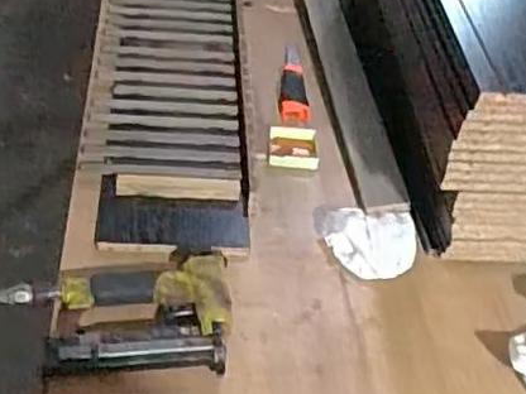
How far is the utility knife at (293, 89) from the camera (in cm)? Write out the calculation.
Edge pixels: (288, 47), (295, 122)
Real size parallel to the image plane ≈ 11.4 cm
Apparent size = √((295 − 288)² + (122 − 47)²) = 75 px
Focal length ≈ 770 px
Distance from the camera = focal length × real size ÷ apparent size = 770 × 11.4 ÷ 75 = 117.0 cm
